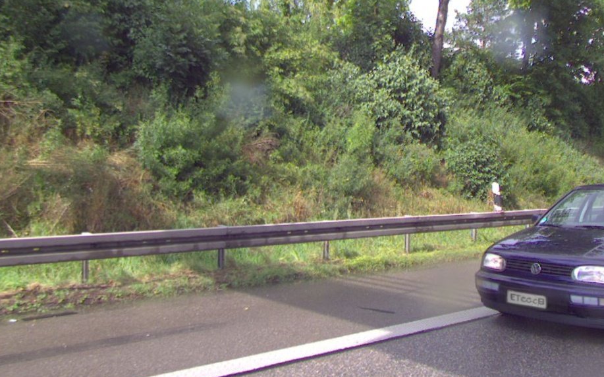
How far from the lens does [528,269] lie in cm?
617

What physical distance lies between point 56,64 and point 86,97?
1.31 metres

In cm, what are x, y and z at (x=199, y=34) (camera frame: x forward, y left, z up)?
(1498, 235, 341)

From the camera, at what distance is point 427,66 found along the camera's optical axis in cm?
2193

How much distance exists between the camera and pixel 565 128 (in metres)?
24.8

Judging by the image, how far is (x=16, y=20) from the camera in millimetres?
12863

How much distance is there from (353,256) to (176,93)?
589cm

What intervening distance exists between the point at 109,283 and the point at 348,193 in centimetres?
741

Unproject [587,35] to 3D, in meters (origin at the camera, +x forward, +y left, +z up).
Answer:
(26.71, -11.79, 6.10)

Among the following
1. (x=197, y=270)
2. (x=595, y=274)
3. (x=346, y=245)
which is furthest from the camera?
(x=346, y=245)

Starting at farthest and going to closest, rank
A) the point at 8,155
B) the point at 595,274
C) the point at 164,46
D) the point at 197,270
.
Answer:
the point at 164,46
the point at 8,155
the point at 197,270
the point at 595,274

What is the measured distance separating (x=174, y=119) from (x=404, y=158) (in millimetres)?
7052

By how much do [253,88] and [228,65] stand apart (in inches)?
37.4

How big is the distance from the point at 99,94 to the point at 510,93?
16.6m

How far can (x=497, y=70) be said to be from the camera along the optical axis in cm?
2471

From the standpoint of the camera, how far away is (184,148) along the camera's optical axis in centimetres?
1212

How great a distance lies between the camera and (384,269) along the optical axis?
1047cm

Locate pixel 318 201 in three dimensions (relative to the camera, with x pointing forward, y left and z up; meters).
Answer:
(14.32, -0.36, -0.26)

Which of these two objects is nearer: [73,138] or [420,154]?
[73,138]

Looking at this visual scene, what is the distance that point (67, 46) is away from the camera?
47.0ft

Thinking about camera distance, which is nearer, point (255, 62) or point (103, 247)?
point (103, 247)

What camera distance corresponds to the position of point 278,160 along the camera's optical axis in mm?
14960

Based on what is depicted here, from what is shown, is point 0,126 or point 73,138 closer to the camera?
point 0,126
